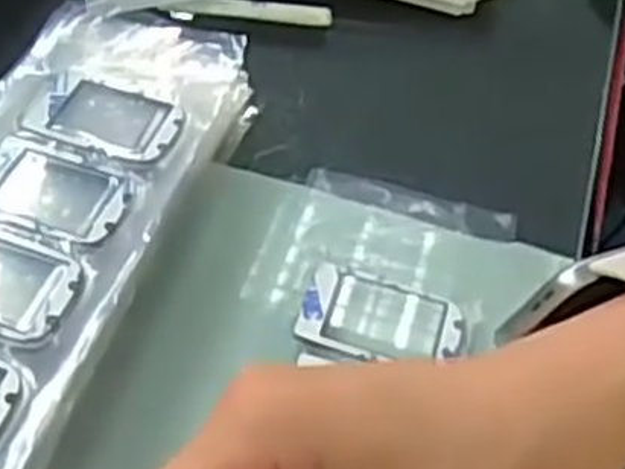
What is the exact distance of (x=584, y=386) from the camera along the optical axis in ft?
0.86

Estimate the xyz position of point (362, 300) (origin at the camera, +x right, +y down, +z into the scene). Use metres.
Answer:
(0.016, 0.022, 0.370)

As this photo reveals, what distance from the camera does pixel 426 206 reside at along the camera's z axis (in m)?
0.41

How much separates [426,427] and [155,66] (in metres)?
0.19

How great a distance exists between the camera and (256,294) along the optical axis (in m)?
0.36

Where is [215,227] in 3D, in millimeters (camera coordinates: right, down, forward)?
(-36, -2, 383)

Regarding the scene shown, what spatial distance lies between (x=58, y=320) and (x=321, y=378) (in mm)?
88

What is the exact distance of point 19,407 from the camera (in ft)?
0.91

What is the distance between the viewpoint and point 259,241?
38.1 cm

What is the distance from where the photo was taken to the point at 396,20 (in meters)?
0.49

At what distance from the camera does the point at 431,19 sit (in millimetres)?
491

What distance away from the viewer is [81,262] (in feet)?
1.03

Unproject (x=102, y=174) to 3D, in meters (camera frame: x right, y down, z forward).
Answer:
(-0.069, -0.019, 0.340)

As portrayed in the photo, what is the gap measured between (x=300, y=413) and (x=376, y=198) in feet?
0.59

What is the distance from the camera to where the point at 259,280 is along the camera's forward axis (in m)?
0.37
